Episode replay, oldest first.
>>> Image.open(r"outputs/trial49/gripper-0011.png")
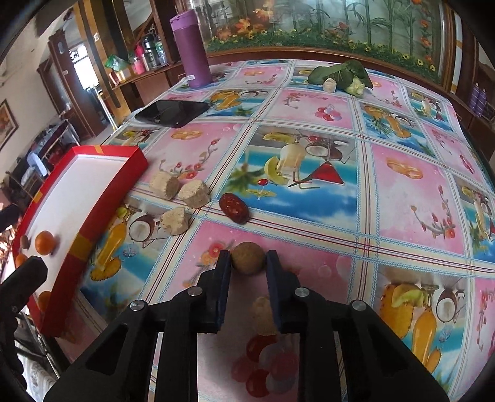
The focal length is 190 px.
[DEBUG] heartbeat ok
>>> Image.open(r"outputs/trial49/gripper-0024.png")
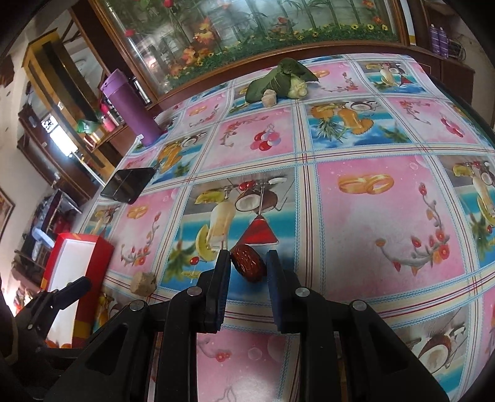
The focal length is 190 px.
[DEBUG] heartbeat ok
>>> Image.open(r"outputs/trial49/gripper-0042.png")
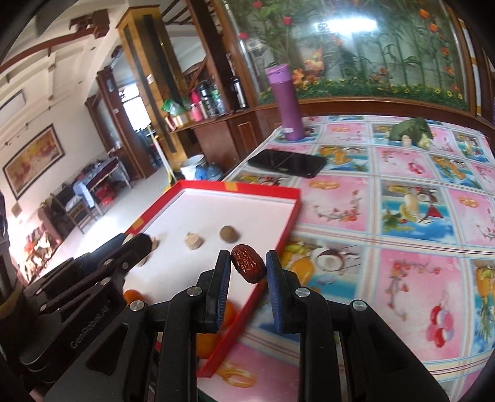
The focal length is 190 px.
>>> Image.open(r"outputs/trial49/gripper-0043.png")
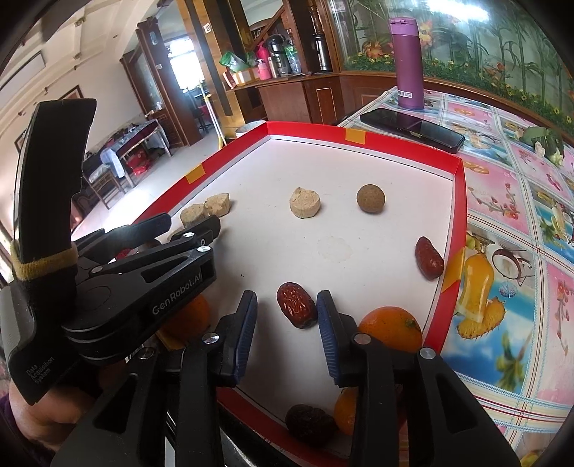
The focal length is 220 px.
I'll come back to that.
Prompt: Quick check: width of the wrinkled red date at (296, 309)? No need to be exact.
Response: 2 cm

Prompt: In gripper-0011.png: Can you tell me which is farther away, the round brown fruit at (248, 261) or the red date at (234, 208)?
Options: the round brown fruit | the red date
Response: the red date

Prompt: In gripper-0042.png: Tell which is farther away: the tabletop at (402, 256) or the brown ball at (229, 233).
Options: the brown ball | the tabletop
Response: the brown ball

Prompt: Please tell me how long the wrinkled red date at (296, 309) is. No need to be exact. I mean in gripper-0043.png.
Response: 3 cm

